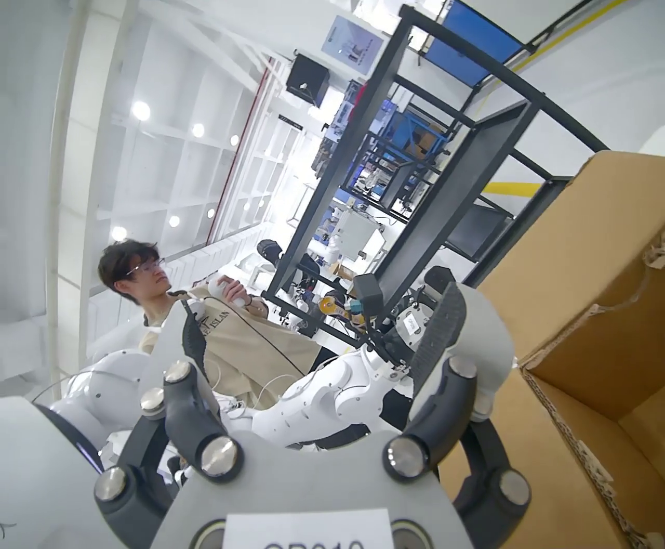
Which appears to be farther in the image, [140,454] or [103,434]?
[103,434]

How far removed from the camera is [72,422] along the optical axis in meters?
0.292

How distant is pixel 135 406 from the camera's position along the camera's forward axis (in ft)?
1.164

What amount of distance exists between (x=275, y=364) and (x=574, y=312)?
84.1cm

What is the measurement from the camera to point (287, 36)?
291.7 centimetres

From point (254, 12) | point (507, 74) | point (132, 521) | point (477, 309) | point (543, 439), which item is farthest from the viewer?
point (254, 12)

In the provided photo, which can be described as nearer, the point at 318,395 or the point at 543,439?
the point at 543,439

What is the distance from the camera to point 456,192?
0.652m

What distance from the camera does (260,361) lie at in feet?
2.914

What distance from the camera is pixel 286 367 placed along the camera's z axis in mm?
905

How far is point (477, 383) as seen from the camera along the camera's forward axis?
7.8 cm

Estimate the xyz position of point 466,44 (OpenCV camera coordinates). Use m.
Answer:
(0.279, -0.463, 0.457)

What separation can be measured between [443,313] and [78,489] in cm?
39.6

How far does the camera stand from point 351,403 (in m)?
0.390

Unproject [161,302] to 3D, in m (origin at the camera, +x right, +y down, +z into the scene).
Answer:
(-0.586, 0.092, 0.887)

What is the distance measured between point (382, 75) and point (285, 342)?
2.841 feet

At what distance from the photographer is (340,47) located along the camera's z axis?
9.301ft

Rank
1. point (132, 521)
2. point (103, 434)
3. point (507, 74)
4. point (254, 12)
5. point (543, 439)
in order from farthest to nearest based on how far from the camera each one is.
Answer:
point (254, 12)
point (507, 74)
point (103, 434)
point (543, 439)
point (132, 521)

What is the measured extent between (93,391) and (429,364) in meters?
0.453

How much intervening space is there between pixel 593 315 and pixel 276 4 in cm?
432.8

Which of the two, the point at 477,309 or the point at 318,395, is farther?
the point at 318,395

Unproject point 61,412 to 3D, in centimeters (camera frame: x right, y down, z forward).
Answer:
(-33.3, 16.8, 29.5)

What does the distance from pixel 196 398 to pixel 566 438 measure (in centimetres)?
26.1
